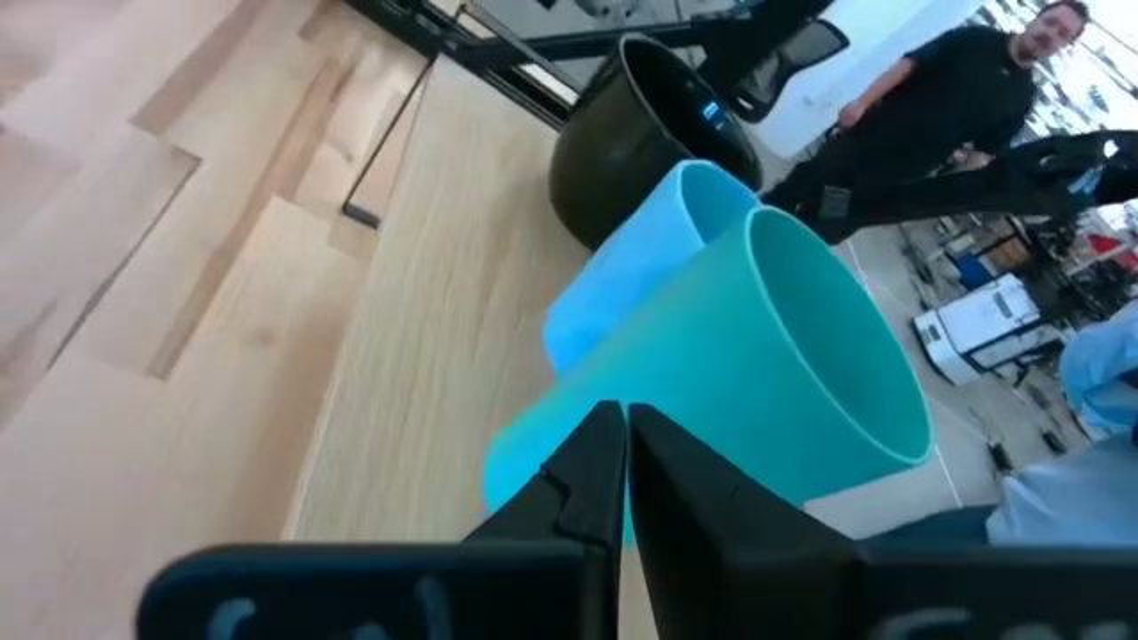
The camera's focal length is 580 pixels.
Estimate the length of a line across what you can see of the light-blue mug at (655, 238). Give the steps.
True size ~ 10.8 cm
Edge pixels: (542, 337), (728, 175)
Size in the image = sqrt((728 - 542)**2 + (337 - 175)**2) = 247 px
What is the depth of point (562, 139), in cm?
31.3
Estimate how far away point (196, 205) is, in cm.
35.2
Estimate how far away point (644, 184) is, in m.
0.29
